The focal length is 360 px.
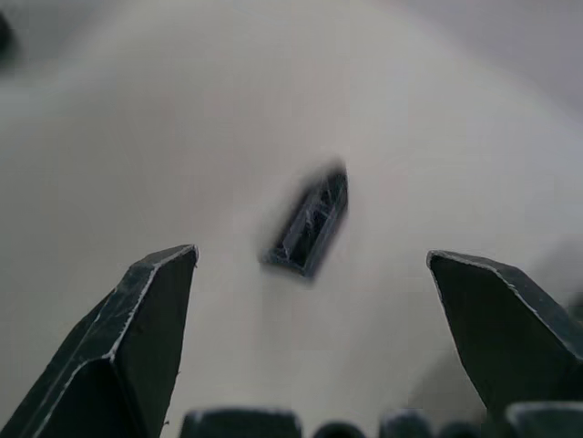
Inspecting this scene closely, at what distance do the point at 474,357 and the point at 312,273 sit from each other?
0.111 m

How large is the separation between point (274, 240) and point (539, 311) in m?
0.141

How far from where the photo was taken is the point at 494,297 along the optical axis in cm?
7.4

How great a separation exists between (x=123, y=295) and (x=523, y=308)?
0.244 ft

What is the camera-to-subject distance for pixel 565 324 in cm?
6.2

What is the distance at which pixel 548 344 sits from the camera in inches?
2.40

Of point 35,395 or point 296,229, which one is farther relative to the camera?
point 296,229

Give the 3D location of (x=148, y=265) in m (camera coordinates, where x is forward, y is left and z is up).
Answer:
(0.075, 0.031, -0.010)

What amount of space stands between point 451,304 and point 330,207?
11.4 centimetres

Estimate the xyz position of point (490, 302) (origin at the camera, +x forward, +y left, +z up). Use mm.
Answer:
(76, -41, -17)

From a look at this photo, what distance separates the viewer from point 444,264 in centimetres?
9.7

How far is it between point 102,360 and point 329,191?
0.538 feet

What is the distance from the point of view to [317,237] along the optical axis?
0.192m

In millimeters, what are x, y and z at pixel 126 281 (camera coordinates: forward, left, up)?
(70, 33, -12)

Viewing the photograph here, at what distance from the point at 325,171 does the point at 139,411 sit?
0.170 m

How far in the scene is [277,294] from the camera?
18.1 centimetres

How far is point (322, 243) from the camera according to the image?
0.632 ft

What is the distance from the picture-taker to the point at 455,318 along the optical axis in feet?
0.300

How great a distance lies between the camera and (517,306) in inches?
2.66
